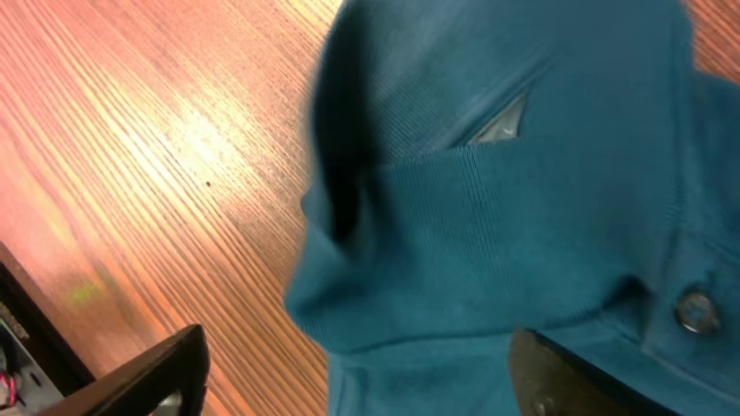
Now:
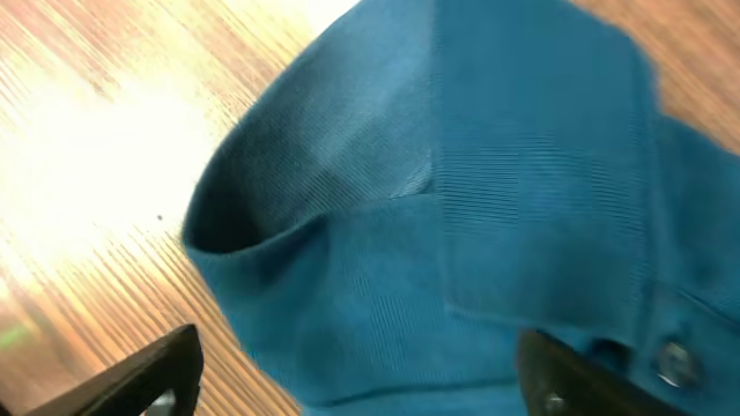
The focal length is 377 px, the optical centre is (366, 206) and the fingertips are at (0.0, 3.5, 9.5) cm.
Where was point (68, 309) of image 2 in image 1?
[129, 267]
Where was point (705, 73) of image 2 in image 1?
out of view
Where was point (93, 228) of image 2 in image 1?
[150, 194]
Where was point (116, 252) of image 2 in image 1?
[170, 216]
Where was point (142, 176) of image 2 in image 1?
[194, 145]
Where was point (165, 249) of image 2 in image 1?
[213, 213]
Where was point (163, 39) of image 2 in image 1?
[215, 17]
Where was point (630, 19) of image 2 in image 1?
out of view
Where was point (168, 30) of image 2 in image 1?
[219, 8]
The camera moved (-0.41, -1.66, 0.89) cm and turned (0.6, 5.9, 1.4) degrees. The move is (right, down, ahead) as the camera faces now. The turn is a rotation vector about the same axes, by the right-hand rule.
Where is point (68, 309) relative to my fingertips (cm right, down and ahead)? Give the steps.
In image 1: (129, 267)
Lens distortion: small
Without the rotation = (129, 267) rotated by (-0.6, -5.9, -1.4) degrees = (72, 283)
Parallax in y = 283 - 309 = -26 px
Pixels from centre = 283 - 206 = 77 px
Depth = (focal length × move down - pixels from centre × move ahead) / parallax = (377 × (-1.66) - 77 × 0.89) / (-26) = (-625.82 - 68.53) / (-26) = -694.35 / (-26) = 26.7 cm
Right of the camera ≈ -21.4 cm
Down from the camera ≈ 7.4 cm
Offset = (right, down, depth) - fingertips = (-21.4, 7.4, 26.7) - (0.0, 3.5, 9.5) = (-21.4, 3.9, 17.2) cm
If I closed now, would that point be between the fingertips? no
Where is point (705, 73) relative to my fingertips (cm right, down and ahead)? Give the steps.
In image 1: out of view, so can't triangulate
Estimated depth ≈ 15.4 cm
Right of the camera ≈ 14.1 cm
Down from the camera ≈ -5.5 cm
Offset = (right, down, depth) - fingertips = (14.1, -5.5, 15.4) - (0.0, 3.5, 9.5) = (14.1, -9.0, 5.9) cm
If I closed now, would that point be between the fingertips? no
